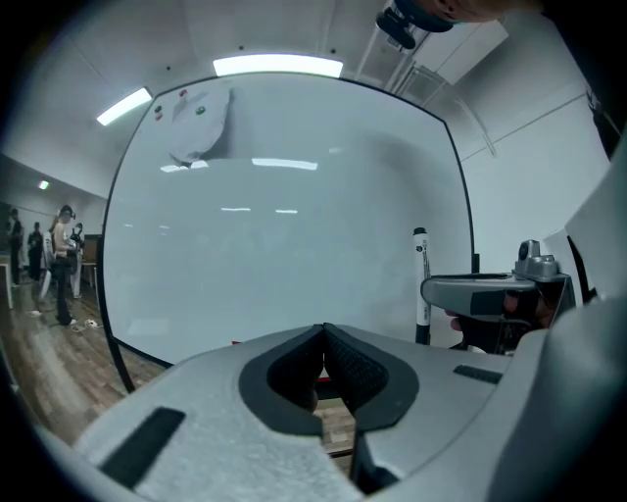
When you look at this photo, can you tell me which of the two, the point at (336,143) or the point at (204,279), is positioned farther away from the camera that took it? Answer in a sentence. The point at (336,143) is more distant.
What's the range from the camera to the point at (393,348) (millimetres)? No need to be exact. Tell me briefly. 64 mm from the camera.
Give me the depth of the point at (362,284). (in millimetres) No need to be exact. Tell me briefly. About 296 mm.
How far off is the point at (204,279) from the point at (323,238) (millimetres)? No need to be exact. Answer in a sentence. That's roughly 255 mm.
